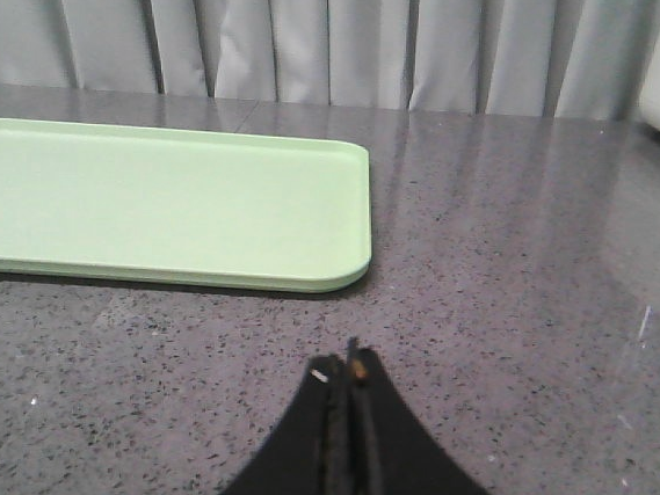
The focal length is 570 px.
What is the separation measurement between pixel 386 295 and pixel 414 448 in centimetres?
23.5

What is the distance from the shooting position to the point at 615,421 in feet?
0.765

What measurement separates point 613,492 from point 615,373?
7.2 cm

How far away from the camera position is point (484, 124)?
2.227 ft

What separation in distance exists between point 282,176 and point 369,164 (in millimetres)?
93

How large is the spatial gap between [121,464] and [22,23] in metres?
0.701

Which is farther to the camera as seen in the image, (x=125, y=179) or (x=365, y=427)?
(x=125, y=179)

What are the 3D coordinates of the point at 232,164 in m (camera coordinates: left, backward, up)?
(0.083, -0.488, 0.071)

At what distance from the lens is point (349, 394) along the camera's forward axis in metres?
0.094

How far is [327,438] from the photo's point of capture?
82 millimetres

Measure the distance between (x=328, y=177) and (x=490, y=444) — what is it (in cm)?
29.3

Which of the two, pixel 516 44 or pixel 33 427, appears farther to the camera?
pixel 516 44

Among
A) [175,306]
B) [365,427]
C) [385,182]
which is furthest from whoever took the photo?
[385,182]

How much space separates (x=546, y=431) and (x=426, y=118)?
51.6cm

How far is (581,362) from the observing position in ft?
0.877

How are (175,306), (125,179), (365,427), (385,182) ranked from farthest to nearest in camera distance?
(385,182) > (125,179) > (175,306) > (365,427)

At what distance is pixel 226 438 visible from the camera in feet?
0.705

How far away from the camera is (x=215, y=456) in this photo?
0.207 meters

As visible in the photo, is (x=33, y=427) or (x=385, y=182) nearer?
(x=33, y=427)

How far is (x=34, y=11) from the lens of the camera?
28.10 inches

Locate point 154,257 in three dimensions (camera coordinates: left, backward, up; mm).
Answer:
(101, -333, -6)

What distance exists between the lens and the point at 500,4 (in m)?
0.674

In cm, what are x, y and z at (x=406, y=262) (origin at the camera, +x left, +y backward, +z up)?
(-4.7, -34.9, -0.9)
